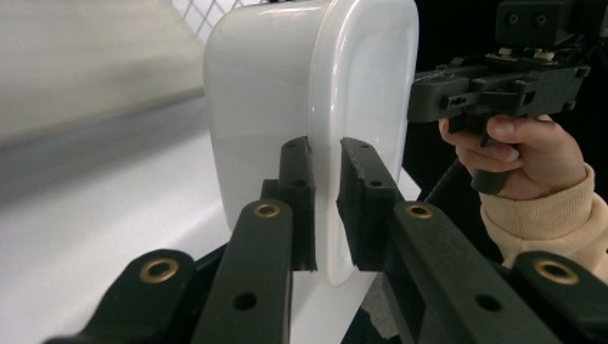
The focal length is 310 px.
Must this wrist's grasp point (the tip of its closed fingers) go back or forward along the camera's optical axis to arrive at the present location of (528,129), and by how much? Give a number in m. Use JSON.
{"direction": "forward", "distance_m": 0.095}

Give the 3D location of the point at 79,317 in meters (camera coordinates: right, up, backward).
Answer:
(-0.141, -0.091, -0.194)

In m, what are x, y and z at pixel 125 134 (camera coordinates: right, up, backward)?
(-0.157, 0.034, -0.273)

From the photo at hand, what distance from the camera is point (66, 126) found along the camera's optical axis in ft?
0.778

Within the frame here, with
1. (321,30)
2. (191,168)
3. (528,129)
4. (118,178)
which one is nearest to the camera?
(321,30)

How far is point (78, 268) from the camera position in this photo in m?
0.206

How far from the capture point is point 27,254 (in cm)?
19.4

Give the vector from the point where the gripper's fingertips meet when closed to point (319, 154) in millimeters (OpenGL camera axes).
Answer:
(1, 2, -13)

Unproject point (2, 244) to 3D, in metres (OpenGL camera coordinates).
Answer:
(-0.185, -0.044, -0.189)

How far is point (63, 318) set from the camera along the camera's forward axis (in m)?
0.189

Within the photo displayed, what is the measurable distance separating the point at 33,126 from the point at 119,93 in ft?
0.233

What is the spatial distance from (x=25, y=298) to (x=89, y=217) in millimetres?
60

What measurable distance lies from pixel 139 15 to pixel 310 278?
334 millimetres

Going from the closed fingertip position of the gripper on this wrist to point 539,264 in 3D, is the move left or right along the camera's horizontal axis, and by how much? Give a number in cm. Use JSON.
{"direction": "right", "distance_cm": 4.0}

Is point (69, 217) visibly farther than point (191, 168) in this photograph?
No

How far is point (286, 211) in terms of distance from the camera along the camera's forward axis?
0.245ft

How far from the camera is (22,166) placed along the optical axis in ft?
0.703

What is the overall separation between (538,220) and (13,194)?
40.2cm

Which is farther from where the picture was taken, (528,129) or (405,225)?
(528,129)

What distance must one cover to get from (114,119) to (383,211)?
274 millimetres

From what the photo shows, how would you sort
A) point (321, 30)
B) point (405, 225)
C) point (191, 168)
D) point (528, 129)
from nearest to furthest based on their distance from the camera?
point (405, 225), point (321, 30), point (528, 129), point (191, 168)

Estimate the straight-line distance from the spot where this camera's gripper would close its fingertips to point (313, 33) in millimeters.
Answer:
50

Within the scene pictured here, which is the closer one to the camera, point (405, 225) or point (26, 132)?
point (405, 225)

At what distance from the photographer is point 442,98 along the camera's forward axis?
19.0 cm

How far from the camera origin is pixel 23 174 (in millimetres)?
213

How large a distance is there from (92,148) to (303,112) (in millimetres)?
210

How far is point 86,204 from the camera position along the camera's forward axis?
228 millimetres
